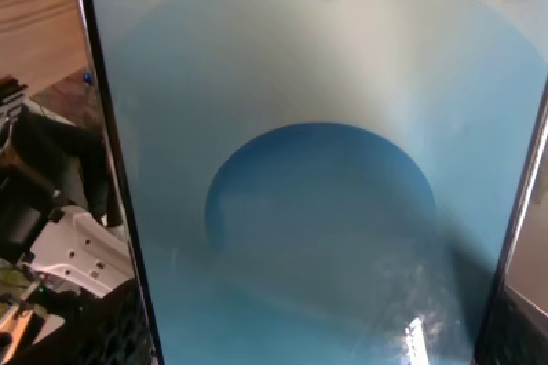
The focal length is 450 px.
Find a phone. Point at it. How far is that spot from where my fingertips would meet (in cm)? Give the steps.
Where the fingertips would meet: at (313, 302), depth: about 9.5 cm
Phone: at (327, 73), depth: about 6.8 cm
Forward = object depth - fingertip depth = 6.8 - 9.5 = -2.7 cm
Right of the fingertips: about 0.2 cm
Down from the fingertips: about -4.4 cm
Straight-line distance = sqrt(forward^2 + right^2 + down^2) = sqrt((-2.7)^2 + 0.2^2 + (-4.4)^2) = 5.2 cm
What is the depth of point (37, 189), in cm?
44.6
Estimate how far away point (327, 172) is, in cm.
7.4
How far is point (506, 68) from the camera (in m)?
0.067
